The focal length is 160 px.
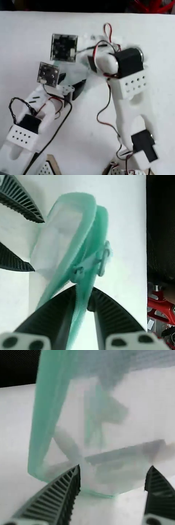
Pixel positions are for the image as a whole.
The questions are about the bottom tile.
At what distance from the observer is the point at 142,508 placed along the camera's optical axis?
21.0cm

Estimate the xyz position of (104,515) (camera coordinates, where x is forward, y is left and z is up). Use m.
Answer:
(0.208, -0.021, -0.098)

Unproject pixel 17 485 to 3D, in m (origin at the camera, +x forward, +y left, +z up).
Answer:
(0.240, 0.100, -0.069)

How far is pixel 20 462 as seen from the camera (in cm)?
26.3

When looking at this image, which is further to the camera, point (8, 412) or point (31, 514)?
point (8, 412)

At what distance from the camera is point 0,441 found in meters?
0.29

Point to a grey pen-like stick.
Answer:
(130, 452)

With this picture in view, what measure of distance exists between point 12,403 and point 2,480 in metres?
0.17

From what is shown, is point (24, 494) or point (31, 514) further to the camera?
point (24, 494)

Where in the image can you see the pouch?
[118,419]

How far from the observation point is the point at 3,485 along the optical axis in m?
0.24

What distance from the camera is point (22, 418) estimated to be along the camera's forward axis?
1.050 feet

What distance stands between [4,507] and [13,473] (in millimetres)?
48

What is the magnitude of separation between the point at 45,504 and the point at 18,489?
0.17 meters

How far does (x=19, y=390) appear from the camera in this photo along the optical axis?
1.224ft

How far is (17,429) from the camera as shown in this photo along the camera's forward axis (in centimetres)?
30.5

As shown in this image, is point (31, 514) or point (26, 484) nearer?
point (31, 514)

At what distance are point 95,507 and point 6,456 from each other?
163mm

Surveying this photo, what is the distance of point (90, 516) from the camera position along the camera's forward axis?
0.686 ft
